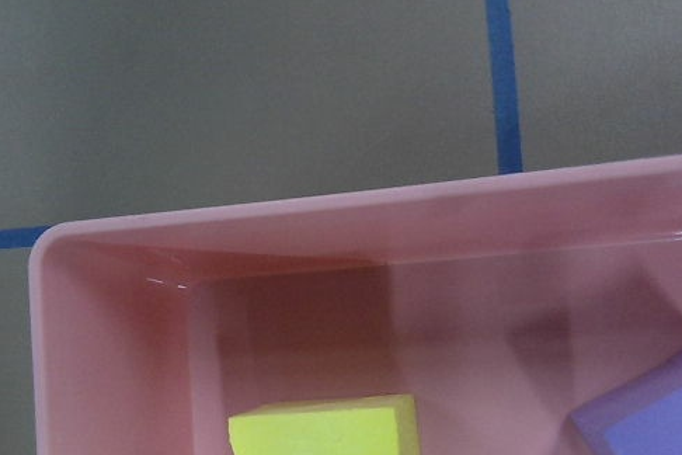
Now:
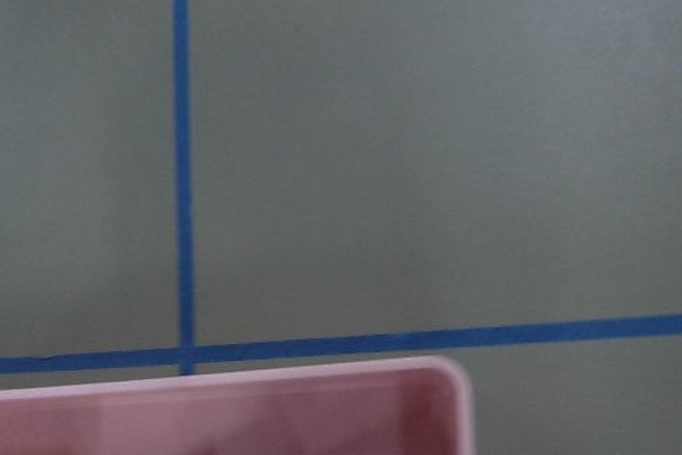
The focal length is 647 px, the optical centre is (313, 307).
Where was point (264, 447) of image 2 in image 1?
[645, 311]
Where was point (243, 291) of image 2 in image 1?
[602, 100]
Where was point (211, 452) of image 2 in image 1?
[562, 321]
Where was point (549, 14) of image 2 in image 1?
out of view
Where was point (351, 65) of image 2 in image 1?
out of view
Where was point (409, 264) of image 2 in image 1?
out of view
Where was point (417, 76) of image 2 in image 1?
out of view
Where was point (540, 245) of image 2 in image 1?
out of view
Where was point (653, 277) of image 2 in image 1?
out of view
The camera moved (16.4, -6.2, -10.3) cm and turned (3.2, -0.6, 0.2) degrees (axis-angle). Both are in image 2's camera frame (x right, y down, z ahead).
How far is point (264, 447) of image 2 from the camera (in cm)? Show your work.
Same point in image 1: (645, 311)
Lens distortion: small
With the camera's turn undone = (645, 311) rotated by (-3.2, 0.6, -0.2) degrees = (654, 346)
Disparity in x = 654 − 264 = 390 px
Pixels from centre = 654 − 313 = 341 px
Depth = (focal length × move right − pixels from centre × move ahead) / disparity = (647 × 16.4 − 341 × (-10.3)) / 390 = (10610.8 − (-3512.3)) / 390 = 14123.1 / 390 = 36.2 cm
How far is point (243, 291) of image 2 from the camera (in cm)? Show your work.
Same point in image 1: (602, 100)
Lens distortion: small
With the camera's turn undone = (602, 100) rotated by (-3.2, 0.6, -0.2) degrees = (605, 137)
Disparity in x = 605 − 243 = 362 px
Pixels from centre = 605 − 313 = 292 px
Depth = (focal length × move right − pixels from centre × move ahead) / disparity = (647 × 16.4 − 292 × (-10.3)) / 362 = (10610.8 − (-3007.6)) / 362 = 13618.4 / 362 = 37.6 cm
